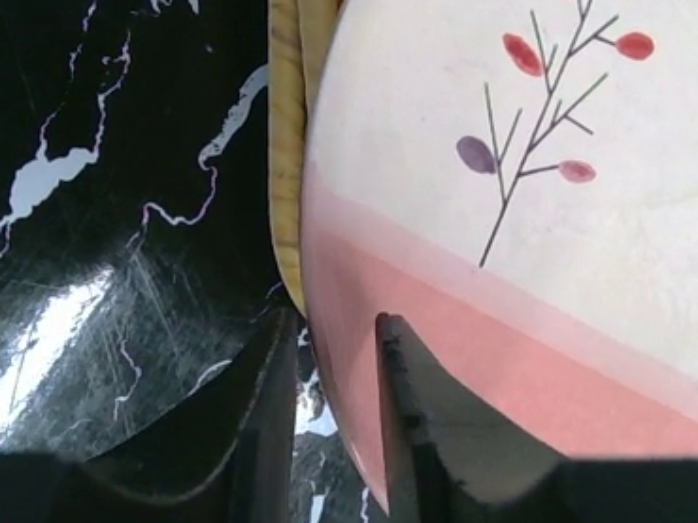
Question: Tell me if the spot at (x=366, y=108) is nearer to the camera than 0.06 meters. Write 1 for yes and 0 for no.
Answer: 0

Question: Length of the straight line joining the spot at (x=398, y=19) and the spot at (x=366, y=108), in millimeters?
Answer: The actual distance between the spot at (x=398, y=19) and the spot at (x=366, y=108) is close to 20 millimeters.

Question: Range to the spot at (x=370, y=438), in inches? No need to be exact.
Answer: Seen from the camera, the spot at (x=370, y=438) lies at a depth of 6 inches.

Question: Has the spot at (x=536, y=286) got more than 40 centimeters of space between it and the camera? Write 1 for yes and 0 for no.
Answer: 0

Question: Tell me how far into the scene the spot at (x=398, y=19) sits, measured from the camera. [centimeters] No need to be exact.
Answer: The z-distance from the camera to the spot at (x=398, y=19) is 15 centimeters.

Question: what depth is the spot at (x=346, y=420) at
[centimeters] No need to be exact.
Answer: In this image, the depth of the spot at (x=346, y=420) is roughly 16 centimeters.

